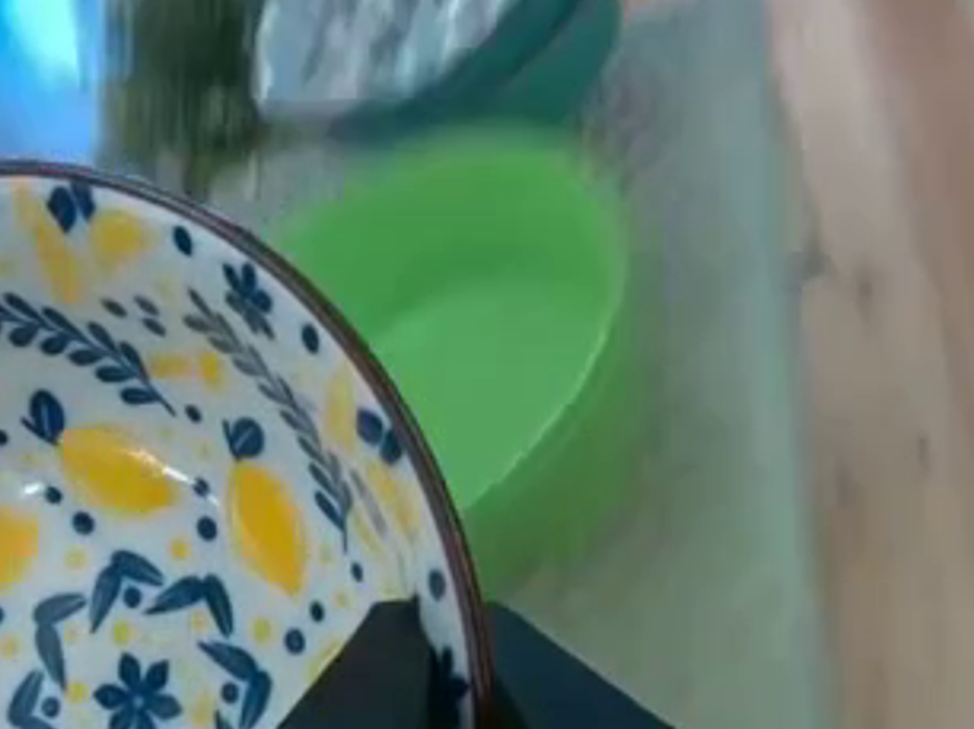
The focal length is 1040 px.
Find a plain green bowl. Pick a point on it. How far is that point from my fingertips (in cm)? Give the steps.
Where the fingertips would meet: pixel (447, 659), depth ≈ 11.0 cm
Plain green bowl: pixel (459, 246), depth ≈ 27.7 cm
Ahead = object depth - fingertip depth = 27.7 - 11.0 = 16.7 cm
Right of the fingertips ≈ 1.9 cm
Down from the fingertips ≈ -8.1 cm
Distance = √(ahead² + right² + down²) = √(16.7² + 1.9² + (-8.1)²) = 18.7 cm
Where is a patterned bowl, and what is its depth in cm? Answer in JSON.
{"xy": [7, 504], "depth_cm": 14.8}
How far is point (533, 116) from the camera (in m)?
0.30
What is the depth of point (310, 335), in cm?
10.2
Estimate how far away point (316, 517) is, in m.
0.13
